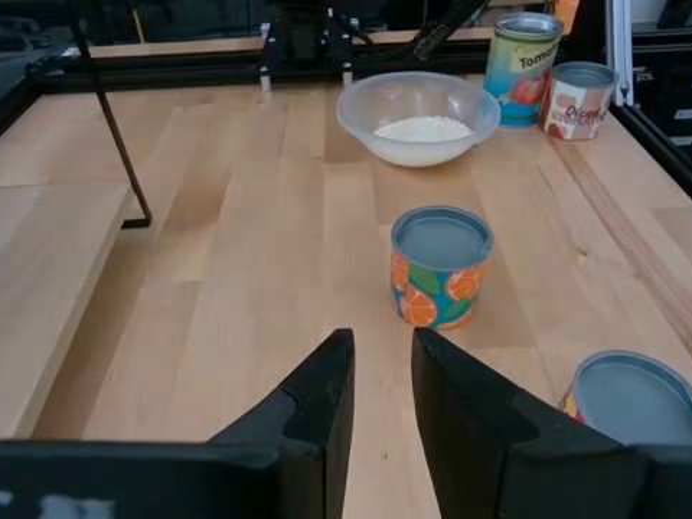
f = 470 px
[request] How far back from the lens is the orange-patterned can at pixel [441, 270]?
[reply] Approx. 27.8 cm.
[request] In terms of depth, which comes first from the camera: pixel [613, 434] or pixel [0, 104]?
[reply] Pixel [613, 434].
[request] Checking: how far is pixel [77, 192] from my camera right now?
[reply] Approx. 36.9 cm.
[request] Is the separation between pixel [424, 103] and the camera under 30 cm? Yes or no?
[reply] No.
[request] How far apart, point to point, are pixel [653, 101] and the orange-patterned can at pixel [441, 270]?
[reply] Approx. 56.7 cm.
